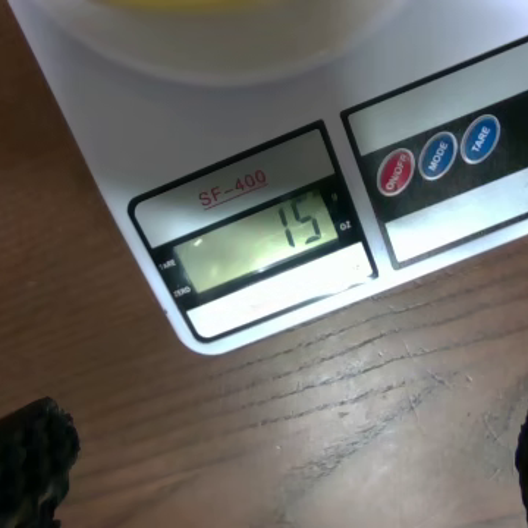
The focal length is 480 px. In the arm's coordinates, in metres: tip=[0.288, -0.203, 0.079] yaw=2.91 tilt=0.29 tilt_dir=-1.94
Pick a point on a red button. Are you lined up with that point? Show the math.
Red button: at (395, 170)
Going straight down, the gripper lands at: (288, 324)
Gap right in the image ≈ 0.034 m
Gap up in the image ≈ 0.053 m
Image right, in the arm's axes = (cos(yaw), sin(yaw)) = (cos(2.91), sin(2.91)) = (-0.973, 0.230)
Image up, in the arm's axes = (-sin(yaw), cos(yaw)) = (-0.230, -0.973)
Move = gap right · image right + gap up · image up = 0.034 · (-0.973, 0.230) + 0.053 · (-0.230, -0.973) = (-0.045, -0.044) m
Goal = tip + move = (0.288, -0.203) + (-0.045, -0.044) = (0.243, -0.247) m
Distance to move = √((-0.045)² + (-0.044)²) = 0.063 m
Lined up (within 0.02 m)? 0.063 ≥ 0.02, so no
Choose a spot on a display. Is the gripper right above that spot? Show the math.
Display: at (291, 228)
Going straight down, the gripper lands at: (288, 324)
Gap right in the image ≈ 0.000 m
Gap up in the image ≈ 0.034 m
Image right, in the arm's axes = (cos(yaw), sin(yaw)) = (cos(2.91), sin(2.91)) = (-0.973, 0.230)
Image up, in the arm's axes = (-sin(yaw), cos(yaw)) = (-0.230, -0.973)
Move = gap right · image right + gap up · image up = 0.000 · (-0.973, 0.230) + 0.034 · (-0.230, -0.973) = (-0.008, -0.033) m
Goal = tip + move = (0.288, -0.203) + (-0.008, -0.033) = (0.280, -0.236) m
Distance to move = √((-0.008)² + (-0.033)²) = 0.034 m
Lined up (within 0.02 m)? 0.034 ≥ 0.02, so no
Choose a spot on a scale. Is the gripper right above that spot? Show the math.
Scale: at (314, 181)
Going straight down, the gripper lands at: (288, 324)
Gap right in the image ≈ 0.008 m
Gap up in the image ≈ 0.049 m
Image right, in the arm's axes = (cos(yaw), sin(yaw)) = (cos(2.91), sin(2.91)) = (-0.973, 0.230)
Image up, in the arm's axes = (-sin(yaw), cos(yaw)) = (-0.230, -0.973)
Move = gap right · image right + gap up · image up = 0.008 · (-0.973, 0.230) + 0.049 · (-0.230, -0.973) = (-0.019, -0.046) m
Goal = tip + move = (0.288, -0.203) + (-0.019, -0.046) = (0.269, -0.249) m
Distance to move = √((-0.019)² + (-0.046)²) = 0.050 m
Lined up (within 0.02 m)? 0.050 ≥ 0.02, so no
